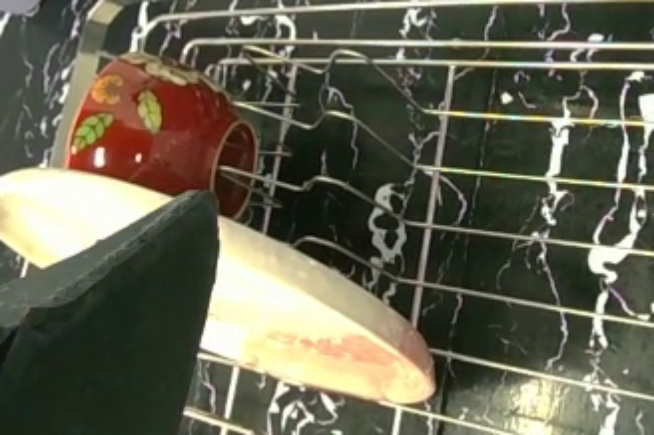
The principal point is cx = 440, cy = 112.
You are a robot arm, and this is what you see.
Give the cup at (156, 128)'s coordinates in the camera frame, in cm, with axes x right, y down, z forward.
(-13.8, 0.8, 37.9)
